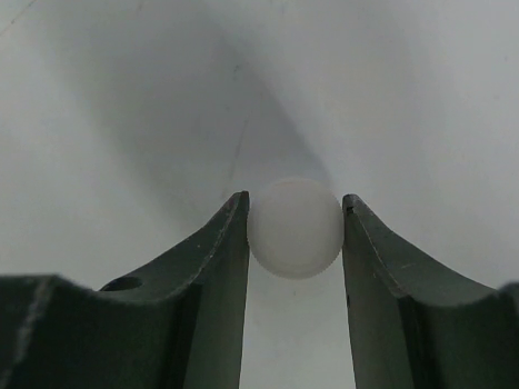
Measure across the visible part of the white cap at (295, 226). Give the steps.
Actual span ≈ 3.2 cm
Edges: (295, 177), (295, 279)
Apparent span = 279 − 177 = 102 px
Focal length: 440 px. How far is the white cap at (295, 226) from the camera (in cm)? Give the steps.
Distance = focal length × actual span ÷ apparent span = 440 × 3.2 ÷ 102 = 13.8 cm
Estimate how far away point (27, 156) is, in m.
0.167
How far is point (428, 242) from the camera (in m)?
0.167
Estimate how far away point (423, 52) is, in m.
0.157
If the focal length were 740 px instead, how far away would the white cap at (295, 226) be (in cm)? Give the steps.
Distance = focal length × actual span ÷ apparent span = 740 × 3.2 ÷ 102 = 23.2 cm
